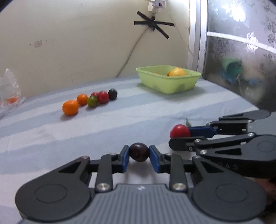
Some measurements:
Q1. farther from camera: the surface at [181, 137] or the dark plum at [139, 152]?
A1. The surface at [181, 137] is more distant.

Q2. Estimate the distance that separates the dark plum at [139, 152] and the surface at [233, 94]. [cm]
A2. It's about 42.9 centimetres.

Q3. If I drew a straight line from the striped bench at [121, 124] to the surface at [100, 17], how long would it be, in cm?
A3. 45.4 centimetres

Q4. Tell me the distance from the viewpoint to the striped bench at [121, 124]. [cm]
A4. The depth is 22.7 centimetres.

